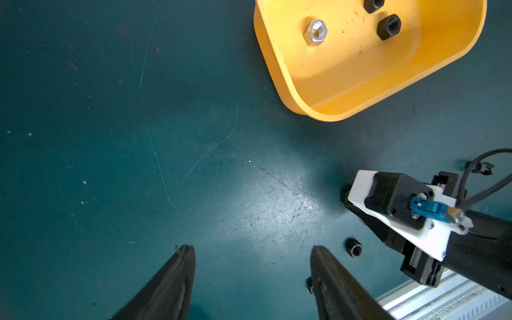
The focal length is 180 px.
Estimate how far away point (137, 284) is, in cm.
22.4
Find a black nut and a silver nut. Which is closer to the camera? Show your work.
Black nut: at (354, 247), depth ≈ 26.7 cm
Silver nut: at (315, 31), depth ≈ 22.4 cm
Depths: 22.4 < 26.7
Closer: silver nut
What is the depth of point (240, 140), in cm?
22.7
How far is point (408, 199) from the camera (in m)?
0.160
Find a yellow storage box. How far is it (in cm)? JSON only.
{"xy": [346, 82], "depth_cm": 24.1}
